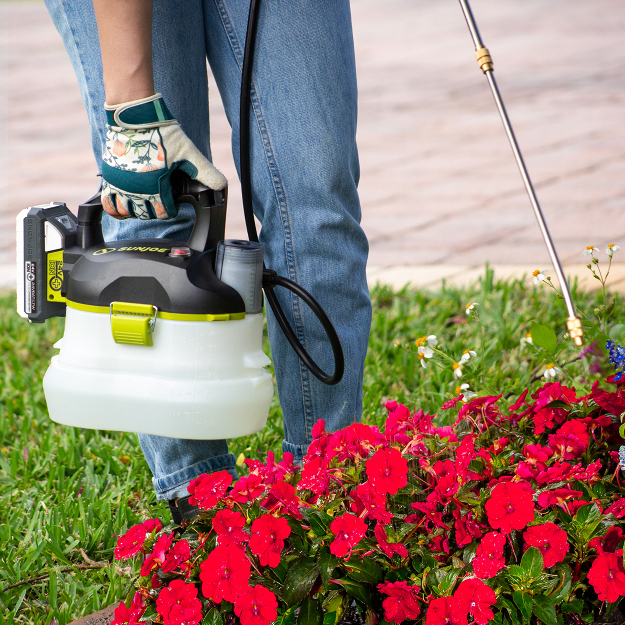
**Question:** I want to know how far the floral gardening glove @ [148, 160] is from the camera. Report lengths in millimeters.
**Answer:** 1295mm

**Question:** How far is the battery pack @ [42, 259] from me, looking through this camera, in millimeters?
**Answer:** 1397mm

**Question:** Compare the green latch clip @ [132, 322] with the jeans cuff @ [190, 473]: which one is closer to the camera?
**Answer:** the green latch clip

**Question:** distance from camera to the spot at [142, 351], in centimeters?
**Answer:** 130.9cm

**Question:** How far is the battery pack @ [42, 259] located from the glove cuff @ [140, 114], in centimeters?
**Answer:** 22.1cm

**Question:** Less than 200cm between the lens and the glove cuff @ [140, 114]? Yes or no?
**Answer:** yes

